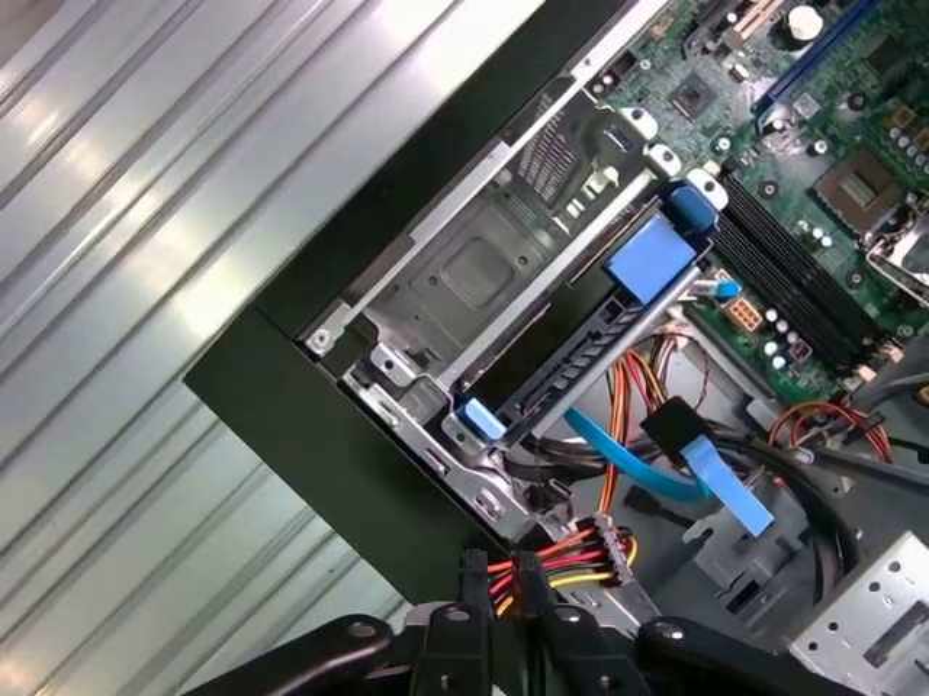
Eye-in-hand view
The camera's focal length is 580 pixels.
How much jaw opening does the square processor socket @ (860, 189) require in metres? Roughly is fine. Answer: 0.04
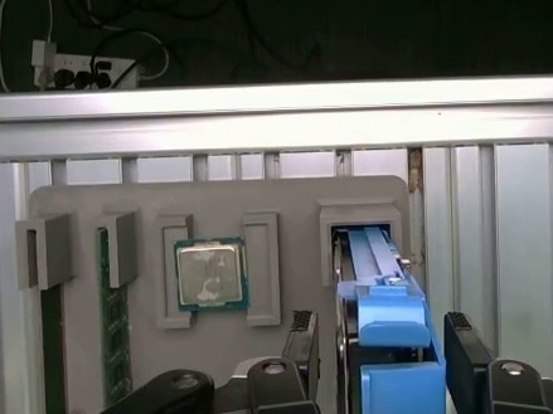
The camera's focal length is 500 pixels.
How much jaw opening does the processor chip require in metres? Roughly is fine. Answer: 0.03
